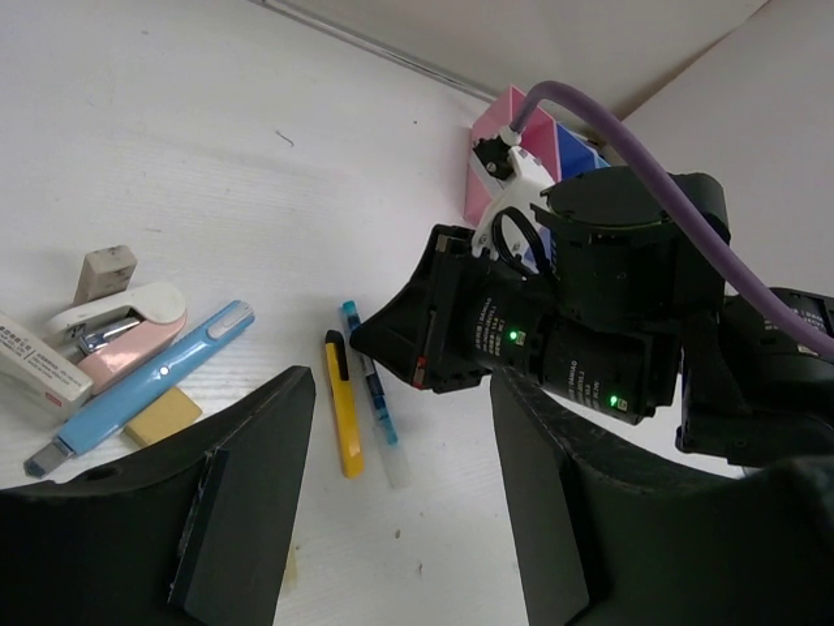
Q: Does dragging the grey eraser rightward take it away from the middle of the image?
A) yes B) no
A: B)
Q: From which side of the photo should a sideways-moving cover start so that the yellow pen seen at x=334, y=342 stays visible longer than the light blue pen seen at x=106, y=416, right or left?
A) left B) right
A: A)
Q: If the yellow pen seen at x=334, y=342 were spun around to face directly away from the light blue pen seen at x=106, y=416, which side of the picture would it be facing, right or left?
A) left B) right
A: B)
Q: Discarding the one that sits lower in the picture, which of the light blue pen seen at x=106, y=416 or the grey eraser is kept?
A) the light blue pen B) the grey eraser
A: B)
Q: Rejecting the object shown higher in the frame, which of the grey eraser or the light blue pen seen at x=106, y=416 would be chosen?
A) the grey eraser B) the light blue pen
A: B)
